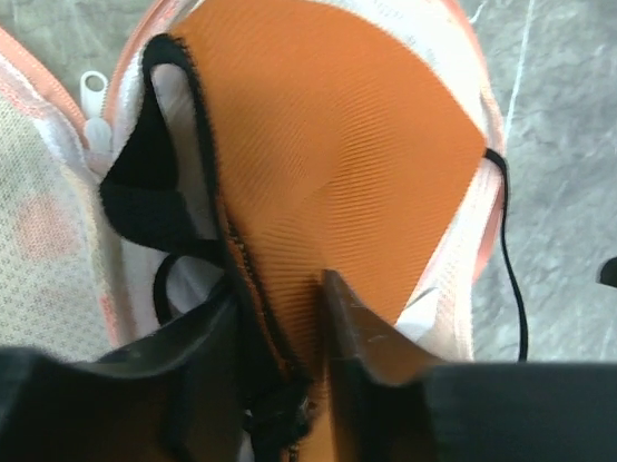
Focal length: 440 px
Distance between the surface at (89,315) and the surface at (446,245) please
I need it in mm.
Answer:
~158 mm
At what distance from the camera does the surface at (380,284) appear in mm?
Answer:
Maybe 165 mm.
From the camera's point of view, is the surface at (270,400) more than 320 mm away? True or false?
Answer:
false
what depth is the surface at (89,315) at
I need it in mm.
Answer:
Depth: 140 mm.
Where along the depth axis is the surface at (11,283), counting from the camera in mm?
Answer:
Its depth is about 129 mm.
